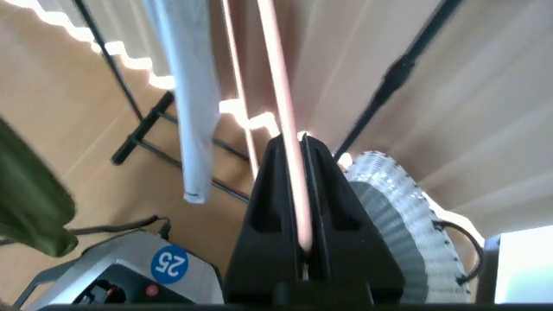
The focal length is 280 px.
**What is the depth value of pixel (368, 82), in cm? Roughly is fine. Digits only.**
72

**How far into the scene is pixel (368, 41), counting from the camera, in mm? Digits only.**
631

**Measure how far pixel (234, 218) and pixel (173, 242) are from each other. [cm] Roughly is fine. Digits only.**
25

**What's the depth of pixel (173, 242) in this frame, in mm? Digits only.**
1066

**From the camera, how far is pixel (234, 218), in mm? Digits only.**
1121

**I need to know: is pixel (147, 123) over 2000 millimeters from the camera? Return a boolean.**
False

